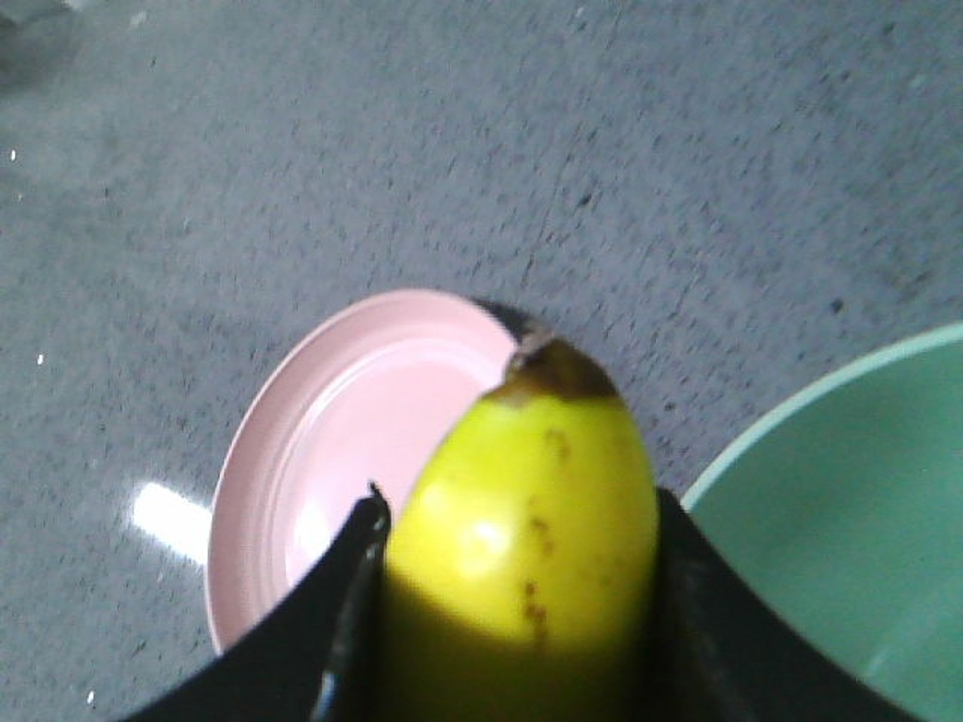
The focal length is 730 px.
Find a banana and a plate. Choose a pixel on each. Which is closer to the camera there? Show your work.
Banana: at (527, 498), depth ≈ 8.3 cm
Plate: at (324, 429), depth ≈ 38.3 cm
Compare the depths: 8.3 < 38.3
Closer: banana
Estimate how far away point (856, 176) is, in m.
0.286
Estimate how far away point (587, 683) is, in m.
0.068
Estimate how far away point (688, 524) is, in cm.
9.6
